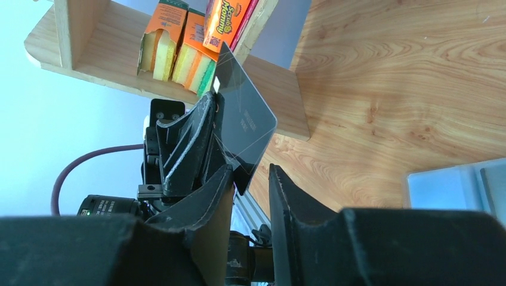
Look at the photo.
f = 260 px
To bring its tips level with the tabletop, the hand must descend 24.7 centimeters.
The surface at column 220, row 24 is 24.4 centimeters above the tabletop.
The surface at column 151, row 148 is 29.3 centimeters above the tabletop.
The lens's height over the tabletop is 30.3 centimeters.
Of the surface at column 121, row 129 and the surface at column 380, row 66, the surface at column 121, row 129 is higher.
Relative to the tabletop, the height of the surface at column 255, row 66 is 11.5 centimeters.
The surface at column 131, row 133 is 33.0 centimeters above the tabletop.
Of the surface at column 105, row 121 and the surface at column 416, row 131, the surface at column 105, row 121 is higher.
